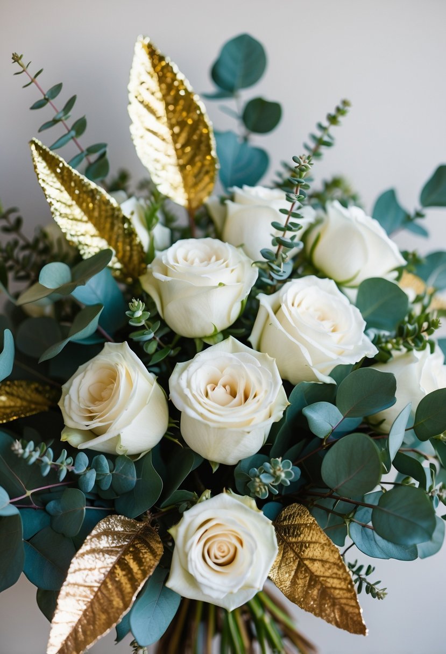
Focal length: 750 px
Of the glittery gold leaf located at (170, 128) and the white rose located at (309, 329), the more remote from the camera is the glittery gold leaf.
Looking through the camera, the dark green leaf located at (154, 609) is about 15 inches away.
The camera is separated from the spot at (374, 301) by 17 inches.
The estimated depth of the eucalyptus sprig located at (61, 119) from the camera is 17 inches.
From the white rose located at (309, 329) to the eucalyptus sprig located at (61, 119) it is 7 inches.
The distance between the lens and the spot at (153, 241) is 18 inches.
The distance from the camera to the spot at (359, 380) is 15 inches.
